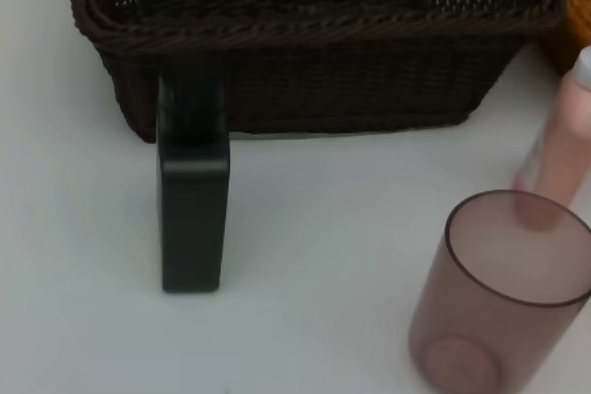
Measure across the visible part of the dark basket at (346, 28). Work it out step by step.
Actual size ~ 25.9 cm
Edge pixels: (85, 34), (531, 34)
Size in pixels = 531 - 85 = 446 px
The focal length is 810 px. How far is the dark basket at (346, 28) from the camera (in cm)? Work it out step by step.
Depth = focal length * actual size / size in pixels = 810 * 25.9 / 446 = 47.0 cm
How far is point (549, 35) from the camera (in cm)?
58.7
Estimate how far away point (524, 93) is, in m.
0.589
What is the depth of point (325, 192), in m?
0.520
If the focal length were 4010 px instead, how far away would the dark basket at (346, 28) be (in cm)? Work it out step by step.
Depth = focal length * actual size / size in pixels = 4010 * 25.9 / 446 = 232.9 cm
